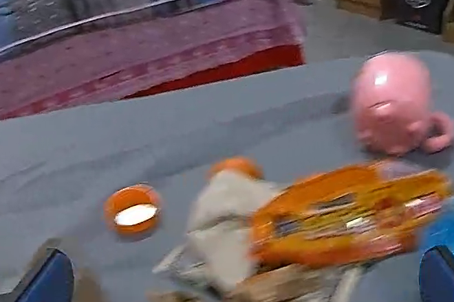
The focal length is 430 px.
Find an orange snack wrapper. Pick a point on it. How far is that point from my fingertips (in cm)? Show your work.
Where the fingertips would meet: pixel (242, 244), depth ≈ 13.1 cm
Orange snack wrapper: pixel (347, 222), depth ≈ 27.2 cm
Ahead = object depth − fingertip depth = 27.2 − 13.1 = 14.1 cm
Right of the fingertips ≈ 6.9 cm
Down from the fingertips ≈ 2.4 cm
Distance = √(ahead² + right² + down²) = √(14.1² + 6.9² + 2.4²) = 15.9 cm
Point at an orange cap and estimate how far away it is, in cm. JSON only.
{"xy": [134, 208], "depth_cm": 32.5}
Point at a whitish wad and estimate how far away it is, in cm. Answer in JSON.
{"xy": [223, 219], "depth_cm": 27.9}
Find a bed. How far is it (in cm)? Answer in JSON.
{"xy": [3, 54], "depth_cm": 96.7}
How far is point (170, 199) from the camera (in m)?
0.343
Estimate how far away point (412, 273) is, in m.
0.253
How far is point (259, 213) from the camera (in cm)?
25.5
